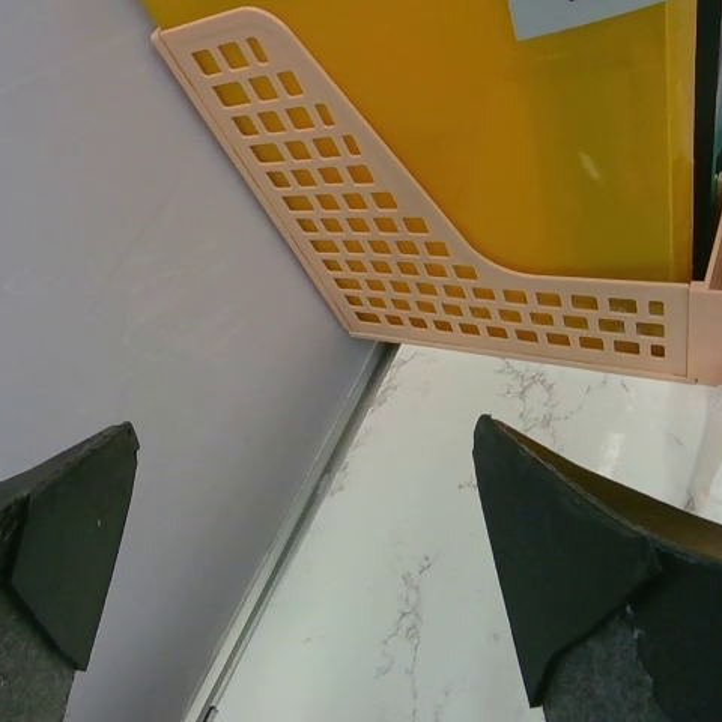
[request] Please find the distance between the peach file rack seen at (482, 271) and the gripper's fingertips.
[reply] 9.8 in
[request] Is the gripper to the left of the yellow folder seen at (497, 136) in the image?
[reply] Yep
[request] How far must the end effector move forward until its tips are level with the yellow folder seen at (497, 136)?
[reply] 7.0 in
